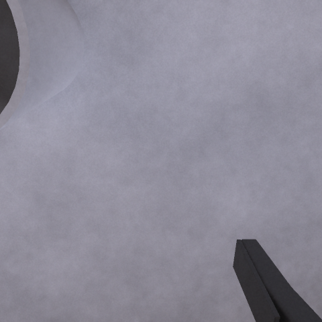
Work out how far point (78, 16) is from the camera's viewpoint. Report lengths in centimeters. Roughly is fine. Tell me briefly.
Point (78, 16) is at a depth of 18 cm.

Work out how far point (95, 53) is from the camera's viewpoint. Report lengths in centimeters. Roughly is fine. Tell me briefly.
Point (95, 53) is at a depth of 19 cm.

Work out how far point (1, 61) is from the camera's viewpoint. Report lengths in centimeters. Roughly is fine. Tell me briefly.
Point (1, 61) is at a depth of 19 cm.

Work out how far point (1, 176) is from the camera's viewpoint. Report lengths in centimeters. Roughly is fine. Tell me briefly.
Point (1, 176) is at a depth of 21 cm.

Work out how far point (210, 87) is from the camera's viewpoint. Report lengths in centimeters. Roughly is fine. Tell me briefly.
Point (210, 87) is at a depth of 20 cm.

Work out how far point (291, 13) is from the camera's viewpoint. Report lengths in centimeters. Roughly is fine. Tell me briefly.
Point (291, 13) is at a depth of 19 cm.

